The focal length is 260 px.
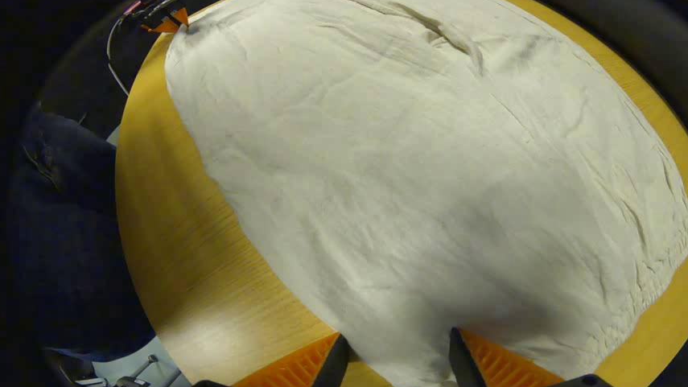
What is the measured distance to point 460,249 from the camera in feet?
0.398

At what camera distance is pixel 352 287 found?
126 millimetres

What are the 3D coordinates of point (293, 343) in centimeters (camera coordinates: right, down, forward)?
(-3.5, 9.7, 12.7)

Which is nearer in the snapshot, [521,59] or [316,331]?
[316,331]

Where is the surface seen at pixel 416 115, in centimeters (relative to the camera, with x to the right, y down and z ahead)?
(4.3, -5.7, 15.3)

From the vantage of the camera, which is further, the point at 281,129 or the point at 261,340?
the point at 281,129

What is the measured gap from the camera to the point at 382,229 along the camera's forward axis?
0.133 meters

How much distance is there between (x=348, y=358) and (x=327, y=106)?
0.585 feet

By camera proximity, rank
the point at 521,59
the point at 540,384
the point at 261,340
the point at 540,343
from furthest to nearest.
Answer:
the point at 521,59 > the point at 261,340 > the point at 540,343 > the point at 540,384

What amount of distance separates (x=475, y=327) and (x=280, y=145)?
0.556ft

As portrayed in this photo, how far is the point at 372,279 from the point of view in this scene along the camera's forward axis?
125 mm

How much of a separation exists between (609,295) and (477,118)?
164 mm

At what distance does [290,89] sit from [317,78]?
22mm

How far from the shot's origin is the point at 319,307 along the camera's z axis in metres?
0.129

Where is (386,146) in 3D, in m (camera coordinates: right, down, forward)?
(0.024, -0.032, 0.149)

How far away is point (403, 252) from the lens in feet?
0.417

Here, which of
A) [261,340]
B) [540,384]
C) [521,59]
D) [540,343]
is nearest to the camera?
[540,384]

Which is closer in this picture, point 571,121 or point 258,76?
point 571,121

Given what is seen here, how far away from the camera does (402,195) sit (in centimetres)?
13.7

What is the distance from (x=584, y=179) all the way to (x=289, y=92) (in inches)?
8.80

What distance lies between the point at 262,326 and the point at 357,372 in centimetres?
6.5

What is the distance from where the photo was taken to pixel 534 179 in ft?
0.412

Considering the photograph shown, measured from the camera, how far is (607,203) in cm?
10.9
